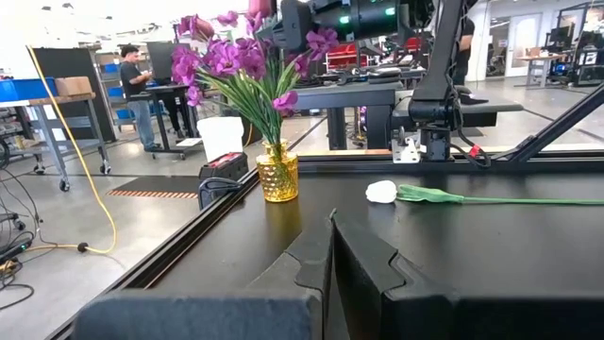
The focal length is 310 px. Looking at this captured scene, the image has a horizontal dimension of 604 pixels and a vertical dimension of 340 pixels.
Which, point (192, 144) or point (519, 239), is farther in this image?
point (192, 144)

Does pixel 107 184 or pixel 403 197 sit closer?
pixel 403 197

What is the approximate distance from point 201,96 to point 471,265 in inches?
16.07

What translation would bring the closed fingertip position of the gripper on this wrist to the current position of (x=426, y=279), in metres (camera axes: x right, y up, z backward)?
(0.014, -0.002, 0.048)

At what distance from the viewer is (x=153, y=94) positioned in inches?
152.18

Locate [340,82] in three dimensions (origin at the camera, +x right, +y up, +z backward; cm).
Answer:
(12.1, 30.7, -104.2)

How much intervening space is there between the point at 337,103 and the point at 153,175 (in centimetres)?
316.2

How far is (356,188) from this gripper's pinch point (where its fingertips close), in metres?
0.452

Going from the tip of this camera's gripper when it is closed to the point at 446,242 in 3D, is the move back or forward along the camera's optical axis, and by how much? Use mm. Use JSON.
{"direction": "forward", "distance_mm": 264}

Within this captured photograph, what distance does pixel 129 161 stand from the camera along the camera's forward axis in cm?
418.1

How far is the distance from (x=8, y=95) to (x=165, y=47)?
1.585 metres

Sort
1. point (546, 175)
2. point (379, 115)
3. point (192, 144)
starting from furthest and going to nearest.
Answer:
point (192, 144) → point (379, 115) → point (546, 175)

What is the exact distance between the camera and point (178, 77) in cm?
41.9

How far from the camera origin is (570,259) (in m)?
0.322

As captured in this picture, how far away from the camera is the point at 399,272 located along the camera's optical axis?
0.064m

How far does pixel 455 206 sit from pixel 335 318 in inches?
11.12

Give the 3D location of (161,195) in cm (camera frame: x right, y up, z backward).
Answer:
(-137.0, -21.2, -291.9)

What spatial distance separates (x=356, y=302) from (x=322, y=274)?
0.018 metres

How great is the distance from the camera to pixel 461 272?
1.047 feet

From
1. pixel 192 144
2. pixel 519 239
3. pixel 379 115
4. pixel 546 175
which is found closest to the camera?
pixel 519 239

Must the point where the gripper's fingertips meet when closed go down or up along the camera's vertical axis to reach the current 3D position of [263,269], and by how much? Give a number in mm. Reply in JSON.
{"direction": "down", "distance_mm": 93}

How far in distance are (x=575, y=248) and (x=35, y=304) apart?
7.246ft

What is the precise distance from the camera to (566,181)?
49.5cm

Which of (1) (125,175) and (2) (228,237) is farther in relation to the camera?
(1) (125,175)

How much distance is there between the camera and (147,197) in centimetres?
289.9

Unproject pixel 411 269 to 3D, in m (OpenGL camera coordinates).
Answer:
(0.023, -0.021, -0.065)

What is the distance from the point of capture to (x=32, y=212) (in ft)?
8.844
